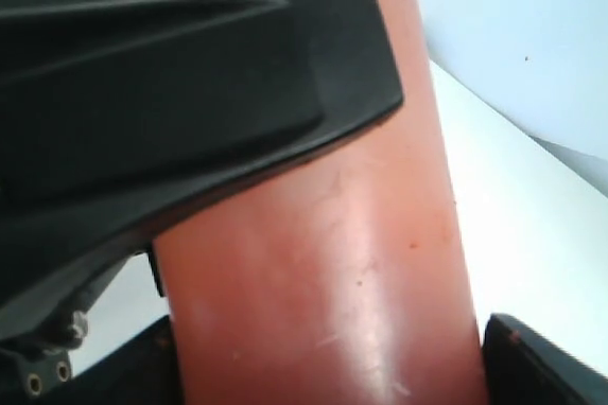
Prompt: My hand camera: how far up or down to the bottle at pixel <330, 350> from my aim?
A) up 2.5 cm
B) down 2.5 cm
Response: A

